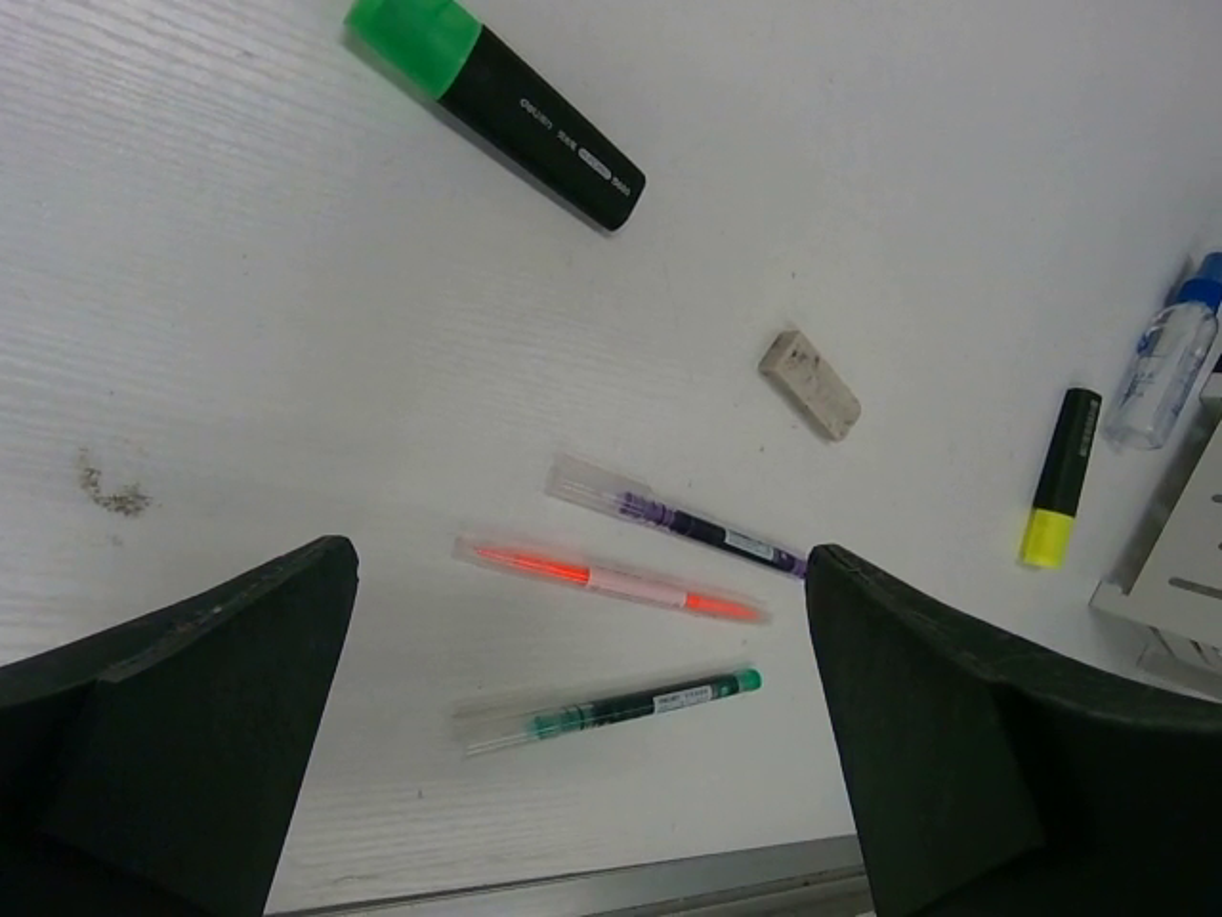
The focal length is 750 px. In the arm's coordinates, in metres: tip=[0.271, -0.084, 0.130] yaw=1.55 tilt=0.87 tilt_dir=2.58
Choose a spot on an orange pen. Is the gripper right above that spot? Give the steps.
Orange pen: at (611, 579)
Spot straight below the gripper: (405, 469)
Offset right in the image ≈ 0.077 m
Offset up in the image ≈ -0.048 m
Image right, in the arm's axes = (cos(yaw), sin(yaw)) = (cos(1.55), sin(1.55)) = (0.021, 1.000)
Image up, in the arm's axes = (-sin(yaw), cos(yaw)) = (-1.000, 0.021)
Move = offset right * image right + offset up * image up = 0.077 * (0.021, 1.000) + (-0.048) * (-1.000, 0.021) = (0.050, 0.076) m
Target = tip + move = (0.271, -0.084) + (0.050, 0.076) = (0.321, -0.008) m
Distance to move = sqrt(0.050^2 + 0.076^2) = 0.091 m
Lined up (within 0.02 m)? 0.091 >= 0.02, so no
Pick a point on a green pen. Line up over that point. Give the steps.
Green pen: at (611, 709)
Spot straight below the gripper: (405, 469)
Offset right in the image ≈ 0.078 m
Offset up in the image ≈ -0.103 m
Image right, in the arm's axes = (cos(yaw), sin(yaw)) = (cos(1.55), sin(1.55)) = (0.021, 1.000)
Image up, in the arm's axes = (-sin(yaw), cos(yaw)) = (-1.000, 0.021)
Move = offset right * image right + offset up * image up = 0.078 * (0.021, 1.000) + (-0.103) * (-1.000, 0.021) = (0.105, 0.076) m
Target = tip + move = (0.271, -0.084) + (0.105, 0.076) = (0.376, -0.008) m
Distance to move = sqrt(0.105^2 + 0.076^2) = 0.130 m
Lined up to begin with (within 0.02 m)? 0.130 >= 0.02, so no
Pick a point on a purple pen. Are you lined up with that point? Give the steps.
Purple pen: at (678, 518)
Spot straight below the gripper: (405, 469)
Offset right in the image ≈ 0.106 m
Offset up in the image ≈ -0.027 m
Image right, in the arm's axes = (cos(yaw), sin(yaw)) = (cos(1.55), sin(1.55)) = (0.021, 1.000)
Image up, in the arm's axes = (-sin(yaw), cos(yaw)) = (-1.000, 0.021)
Move = offset right * image right + offset up * image up = 0.106 * (0.021, 1.000) + (-0.027) * (-1.000, 0.021) = (0.029, 0.105) m
Target = tip + move = (0.271, -0.084) + (0.029, 0.105) = (0.300, 0.021) m
Distance to move = sqrt(0.029^2 + 0.105^2) = 0.109 m
Lined up (within 0.02 m)? 0.109 >= 0.02, so no
